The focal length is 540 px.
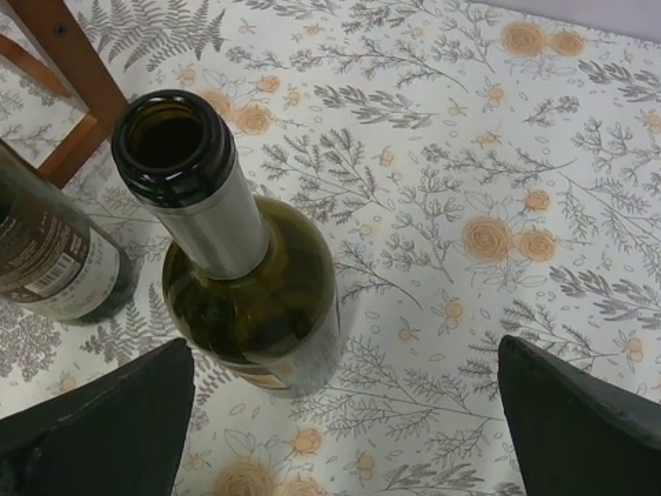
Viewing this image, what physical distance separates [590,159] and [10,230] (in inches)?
16.75

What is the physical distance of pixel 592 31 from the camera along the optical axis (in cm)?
49.9

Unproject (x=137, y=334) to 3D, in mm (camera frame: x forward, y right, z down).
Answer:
(412, -147, 66)

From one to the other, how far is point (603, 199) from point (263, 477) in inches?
13.64

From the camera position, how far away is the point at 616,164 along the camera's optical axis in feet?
1.476

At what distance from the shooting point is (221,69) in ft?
1.631

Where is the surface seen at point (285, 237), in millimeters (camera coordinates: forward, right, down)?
(212, -17, -4)

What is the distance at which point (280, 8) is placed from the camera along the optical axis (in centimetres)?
52.0

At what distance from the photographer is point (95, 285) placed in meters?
0.367

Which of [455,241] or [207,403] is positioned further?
[455,241]

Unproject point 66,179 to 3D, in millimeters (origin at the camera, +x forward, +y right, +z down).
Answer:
(429, -205, -53)

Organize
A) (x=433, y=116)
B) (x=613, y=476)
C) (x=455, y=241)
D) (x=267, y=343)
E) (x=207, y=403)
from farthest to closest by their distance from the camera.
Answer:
(x=433, y=116), (x=455, y=241), (x=207, y=403), (x=267, y=343), (x=613, y=476)

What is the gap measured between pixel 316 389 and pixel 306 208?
147 millimetres

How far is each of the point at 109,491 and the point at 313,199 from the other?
1.189 feet

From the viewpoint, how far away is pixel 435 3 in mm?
516

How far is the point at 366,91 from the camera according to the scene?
0.484m

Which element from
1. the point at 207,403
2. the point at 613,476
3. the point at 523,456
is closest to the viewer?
the point at 613,476

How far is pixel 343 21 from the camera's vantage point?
0.512 metres

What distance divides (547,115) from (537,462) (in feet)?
1.362

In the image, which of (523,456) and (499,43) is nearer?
(523,456)

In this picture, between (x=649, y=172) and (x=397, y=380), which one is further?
(x=649, y=172)

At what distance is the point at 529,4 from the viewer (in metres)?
0.503

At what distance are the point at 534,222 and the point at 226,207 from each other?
0.347 metres
